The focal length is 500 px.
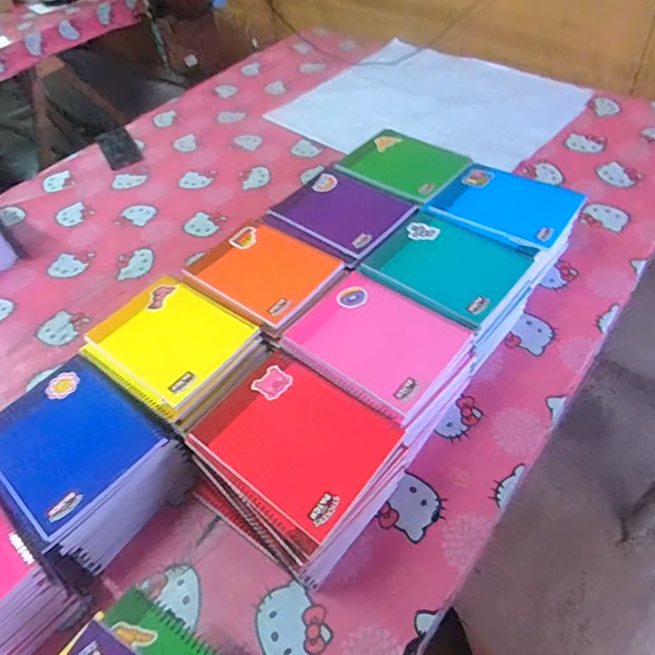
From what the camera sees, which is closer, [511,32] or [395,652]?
[395,652]

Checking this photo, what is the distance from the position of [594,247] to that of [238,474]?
2.319 ft

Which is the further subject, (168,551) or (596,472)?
(596,472)

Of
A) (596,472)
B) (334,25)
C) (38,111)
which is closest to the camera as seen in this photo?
(596,472)

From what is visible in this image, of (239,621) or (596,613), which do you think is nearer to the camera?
(239,621)

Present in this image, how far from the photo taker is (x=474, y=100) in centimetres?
122.1

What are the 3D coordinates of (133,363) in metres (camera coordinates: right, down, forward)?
(-0.251, 0.047, 0.671)

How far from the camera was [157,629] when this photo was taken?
0.464m

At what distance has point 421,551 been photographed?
58.4 cm

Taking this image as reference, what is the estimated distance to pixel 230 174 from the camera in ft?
3.773

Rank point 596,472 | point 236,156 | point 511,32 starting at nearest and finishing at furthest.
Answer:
point 236,156, point 511,32, point 596,472

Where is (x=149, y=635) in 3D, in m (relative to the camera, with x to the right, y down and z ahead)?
(-0.156, 0.271, 0.459)

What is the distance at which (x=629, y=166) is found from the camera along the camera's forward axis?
1004mm

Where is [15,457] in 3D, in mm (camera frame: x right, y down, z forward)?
(-361, 151, 608)

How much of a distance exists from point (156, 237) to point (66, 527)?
616mm

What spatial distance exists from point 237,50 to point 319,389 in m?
1.850

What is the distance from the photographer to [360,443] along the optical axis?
1.837 feet

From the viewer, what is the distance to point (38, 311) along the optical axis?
0.933 meters

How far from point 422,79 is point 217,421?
1.063m

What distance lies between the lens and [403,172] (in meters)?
0.914

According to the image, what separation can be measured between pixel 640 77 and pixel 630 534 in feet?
4.190

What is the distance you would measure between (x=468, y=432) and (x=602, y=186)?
63.8 centimetres

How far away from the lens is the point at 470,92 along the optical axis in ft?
4.067
